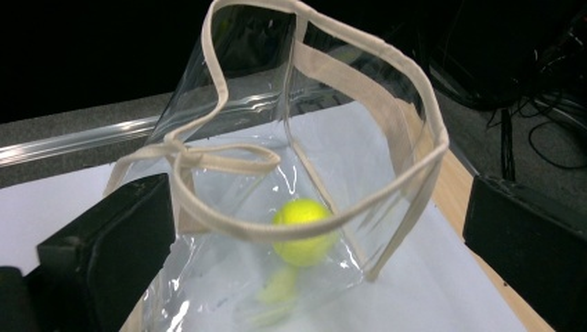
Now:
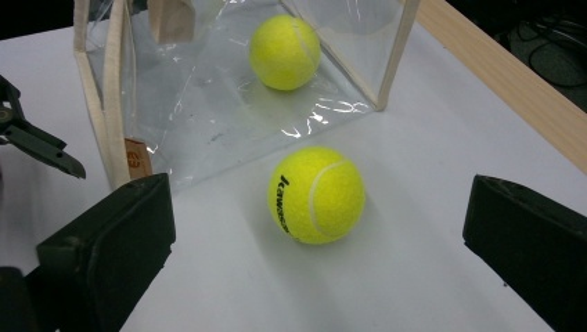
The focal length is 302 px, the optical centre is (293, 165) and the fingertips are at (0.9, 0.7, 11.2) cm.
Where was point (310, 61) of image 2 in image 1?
[323, 239]
